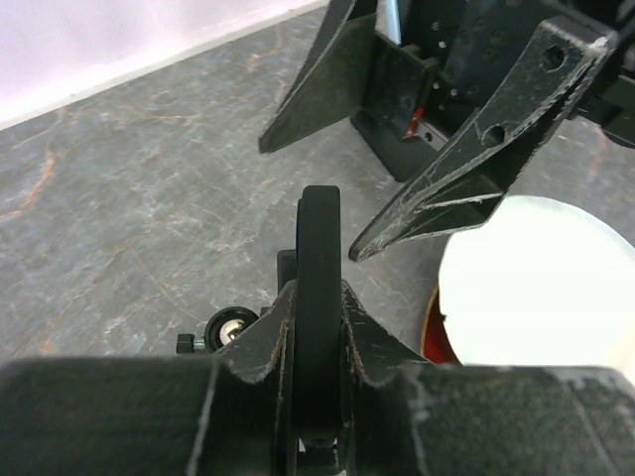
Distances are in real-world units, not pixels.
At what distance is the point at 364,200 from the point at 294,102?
0.23 meters

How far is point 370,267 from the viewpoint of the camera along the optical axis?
392mm

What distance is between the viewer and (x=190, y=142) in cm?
44.5

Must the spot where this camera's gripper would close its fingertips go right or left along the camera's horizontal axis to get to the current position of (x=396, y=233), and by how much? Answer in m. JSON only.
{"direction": "right", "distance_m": 0.037}

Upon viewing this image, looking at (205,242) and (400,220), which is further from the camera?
(205,242)

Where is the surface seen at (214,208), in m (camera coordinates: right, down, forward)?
(-0.114, -0.032, 0.408)

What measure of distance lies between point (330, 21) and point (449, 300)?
22.1 centimetres

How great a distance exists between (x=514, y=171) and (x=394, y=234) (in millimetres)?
62

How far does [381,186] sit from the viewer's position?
1.438ft

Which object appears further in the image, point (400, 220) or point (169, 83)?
point (169, 83)

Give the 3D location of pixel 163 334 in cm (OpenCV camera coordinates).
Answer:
(-14.3, 8.5, 34.5)

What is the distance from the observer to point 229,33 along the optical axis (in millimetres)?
540

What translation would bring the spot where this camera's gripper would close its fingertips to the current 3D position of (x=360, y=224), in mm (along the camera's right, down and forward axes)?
(41, -34, 265)

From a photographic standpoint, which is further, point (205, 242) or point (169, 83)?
point (169, 83)

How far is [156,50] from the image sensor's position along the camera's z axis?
50.8cm

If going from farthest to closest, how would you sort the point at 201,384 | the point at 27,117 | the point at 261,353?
1. the point at 27,117
2. the point at 261,353
3. the point at 201,384

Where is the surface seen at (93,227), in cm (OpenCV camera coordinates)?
(-23.0, -1.2, 38.6)

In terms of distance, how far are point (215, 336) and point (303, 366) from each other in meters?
0.25

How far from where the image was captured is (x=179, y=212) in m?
0.40

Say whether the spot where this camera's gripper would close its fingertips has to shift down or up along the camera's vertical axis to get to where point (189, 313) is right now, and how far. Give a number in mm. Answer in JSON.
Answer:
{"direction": "down", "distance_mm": 50}

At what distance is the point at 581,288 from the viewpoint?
1.165ft

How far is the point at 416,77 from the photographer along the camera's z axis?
8.19 inches

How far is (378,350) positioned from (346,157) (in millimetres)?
391

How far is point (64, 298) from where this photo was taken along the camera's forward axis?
35.2 centimetres

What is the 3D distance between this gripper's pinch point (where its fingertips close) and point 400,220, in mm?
54

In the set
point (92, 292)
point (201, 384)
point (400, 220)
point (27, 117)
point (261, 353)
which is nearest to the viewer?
point (201, 384)

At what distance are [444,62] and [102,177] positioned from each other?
0.37m
